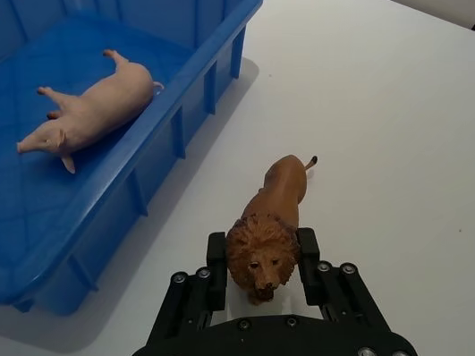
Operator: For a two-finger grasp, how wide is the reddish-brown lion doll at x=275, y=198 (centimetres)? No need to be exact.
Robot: 3 cm.
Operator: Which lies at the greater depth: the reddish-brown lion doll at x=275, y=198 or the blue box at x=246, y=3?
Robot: The blue box.
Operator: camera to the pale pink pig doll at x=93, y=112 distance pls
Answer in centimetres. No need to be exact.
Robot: 21 cm.
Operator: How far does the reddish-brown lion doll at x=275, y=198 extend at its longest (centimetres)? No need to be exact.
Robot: 8 cm.
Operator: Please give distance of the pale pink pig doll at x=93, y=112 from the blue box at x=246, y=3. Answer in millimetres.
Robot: 121 mm.
